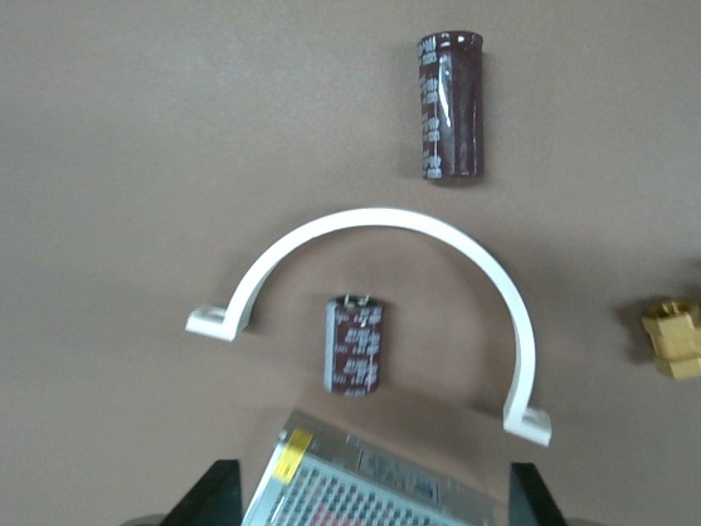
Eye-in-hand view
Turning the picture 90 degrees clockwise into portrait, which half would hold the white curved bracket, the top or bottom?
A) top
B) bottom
A
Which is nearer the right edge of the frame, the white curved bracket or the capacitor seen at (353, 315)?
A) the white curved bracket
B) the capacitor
B
